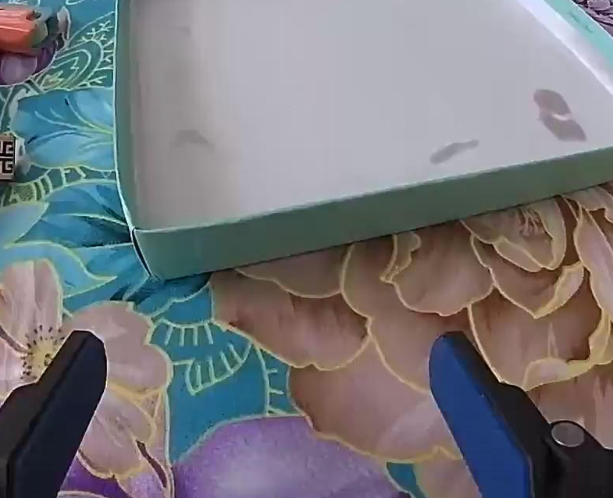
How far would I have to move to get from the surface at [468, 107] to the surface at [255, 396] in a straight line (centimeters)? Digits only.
17.6
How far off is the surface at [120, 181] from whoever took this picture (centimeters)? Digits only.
15.6
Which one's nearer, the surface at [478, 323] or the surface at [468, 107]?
surface at [478, 323]
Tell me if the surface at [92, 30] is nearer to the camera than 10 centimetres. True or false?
False.
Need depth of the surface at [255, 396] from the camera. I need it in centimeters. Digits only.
14.7
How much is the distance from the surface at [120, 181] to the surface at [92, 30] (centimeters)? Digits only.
17.4
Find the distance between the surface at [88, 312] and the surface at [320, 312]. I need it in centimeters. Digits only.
8.3
